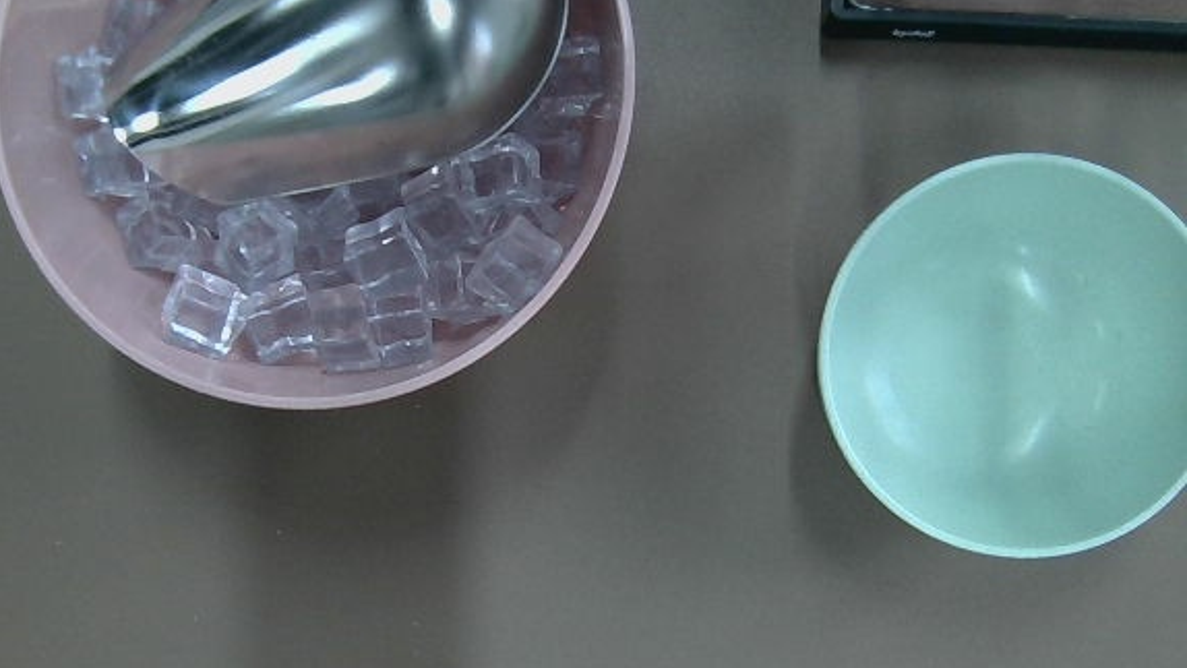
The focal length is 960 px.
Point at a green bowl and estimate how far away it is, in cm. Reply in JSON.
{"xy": [1010, 354], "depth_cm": 37.1}
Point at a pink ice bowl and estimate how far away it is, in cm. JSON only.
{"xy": [309, 354], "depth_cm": 34.1}
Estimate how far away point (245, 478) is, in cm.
39.0
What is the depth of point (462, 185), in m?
0.321
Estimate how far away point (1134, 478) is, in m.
0.333
